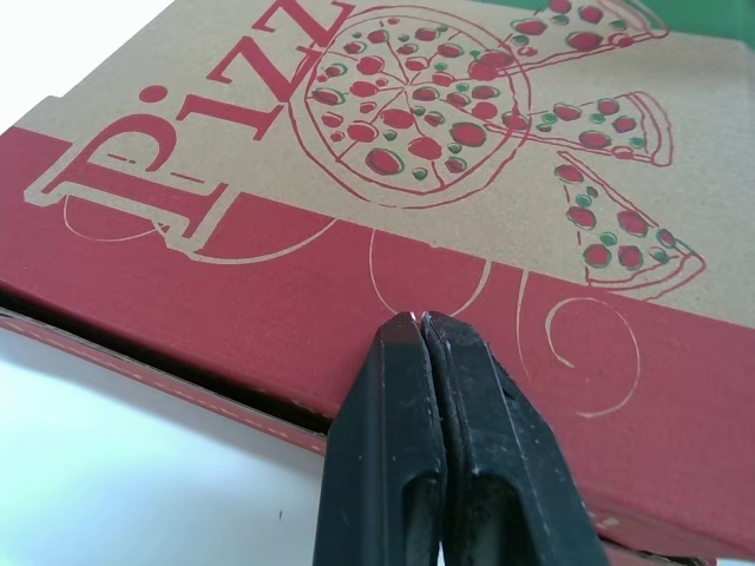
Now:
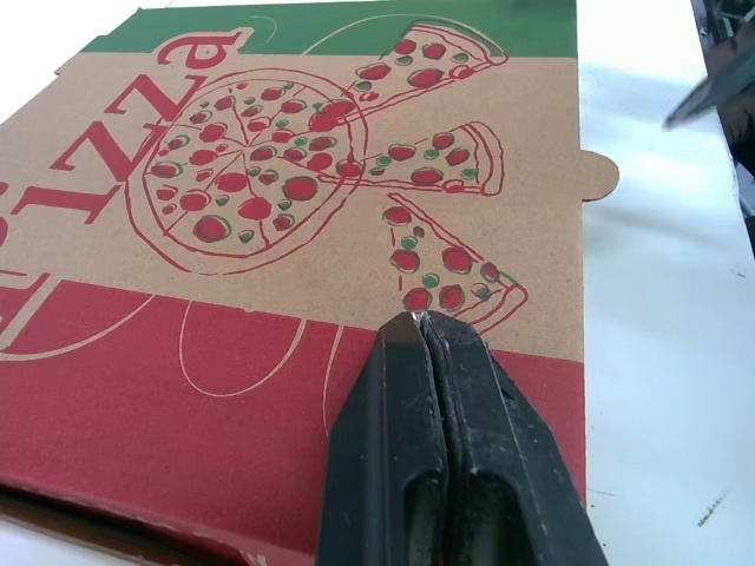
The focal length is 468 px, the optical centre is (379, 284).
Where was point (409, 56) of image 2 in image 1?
[565, 15]
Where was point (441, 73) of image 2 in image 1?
[601, 38]
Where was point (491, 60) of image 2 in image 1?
[651, 32]
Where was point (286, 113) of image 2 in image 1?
[443, 56]
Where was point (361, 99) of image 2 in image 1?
[520, 53]
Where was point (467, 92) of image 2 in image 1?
[628, 64]
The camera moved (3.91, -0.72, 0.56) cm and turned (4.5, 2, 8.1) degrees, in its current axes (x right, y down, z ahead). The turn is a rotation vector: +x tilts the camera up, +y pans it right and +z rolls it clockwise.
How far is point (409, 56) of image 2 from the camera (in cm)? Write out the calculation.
In image 1: (565, 15)
Lens distortion: small
Without the rotation = (565, 15) rotated by (-4.5, -2, -8.1) degrees = (504, 44)
Shift in x = 504 - 409 = 95 px
Pixels from centre = 504 - 379 = 125 px
Depth = (focal length * move right - pixels from centre * move ahead) / shift = (468 * 3.91 - 125 * 0.56) / 95 = (1829.88 - 70) / 95 = 1759.88 / 95 = 18.5 cm
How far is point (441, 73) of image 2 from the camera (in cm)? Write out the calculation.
In image 1: (601, 38)
Lens distortion: small
Without the rotation = (601, 38) rotated by (-4.5, -2, -8.1) degrees = (541, 60)
Shift in x = 541 - 441 = 100 px
Pixels from centre = 541 - 379 = 162 px
Depth = (focal length * move right - pixels from centre * move ahead) / shift = (468 * 3.91 - 162 * 0.56) / 100 = (1829.88 - 90.72) / 100 = 1739.16 / 100 = 17.4 cm
